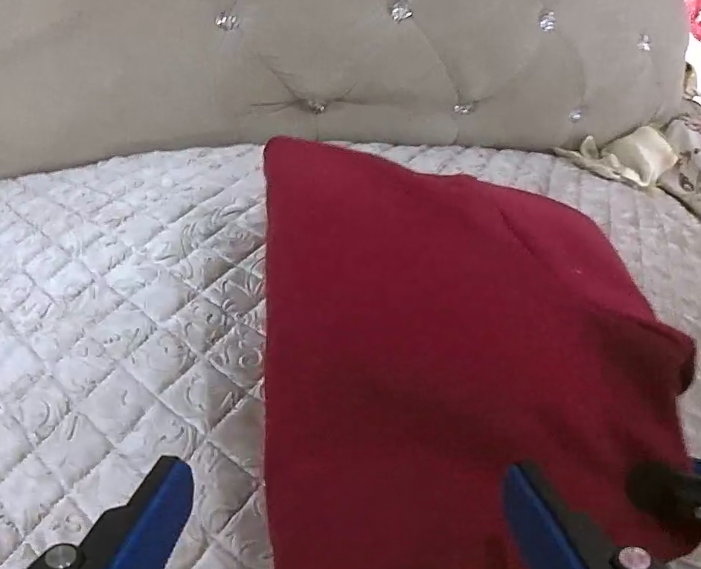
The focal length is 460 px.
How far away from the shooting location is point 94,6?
32.0 centimetres

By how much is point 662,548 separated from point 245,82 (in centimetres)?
44.8

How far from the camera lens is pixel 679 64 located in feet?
1.48

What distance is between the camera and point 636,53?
42.5 cm

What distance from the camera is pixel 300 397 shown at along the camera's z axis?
16.3cm

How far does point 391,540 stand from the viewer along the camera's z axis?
0.431ft

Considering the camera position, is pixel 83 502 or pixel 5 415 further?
pixel 5 415

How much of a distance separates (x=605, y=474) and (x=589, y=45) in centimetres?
46.1

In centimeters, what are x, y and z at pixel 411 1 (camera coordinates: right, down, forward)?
(5.5, -26.4, 36.2)

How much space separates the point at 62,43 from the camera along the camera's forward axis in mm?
330

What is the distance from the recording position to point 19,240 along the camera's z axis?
285mm

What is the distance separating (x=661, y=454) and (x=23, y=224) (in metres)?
0.45

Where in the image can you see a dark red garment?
(438, 352)

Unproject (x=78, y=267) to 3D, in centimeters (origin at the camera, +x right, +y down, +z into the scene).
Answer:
(-18.1, -1.6, 26.6)

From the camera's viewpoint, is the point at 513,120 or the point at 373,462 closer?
the point at 373,462

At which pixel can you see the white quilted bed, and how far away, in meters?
[29,352], 0.211 meters

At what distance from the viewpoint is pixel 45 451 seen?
170 mm

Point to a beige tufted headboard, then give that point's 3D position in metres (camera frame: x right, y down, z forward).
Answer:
[253,40], at (-0.086, -0.224, 0.366)

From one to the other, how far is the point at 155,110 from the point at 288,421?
1.165 feet

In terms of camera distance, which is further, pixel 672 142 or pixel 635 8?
pixel 672 142
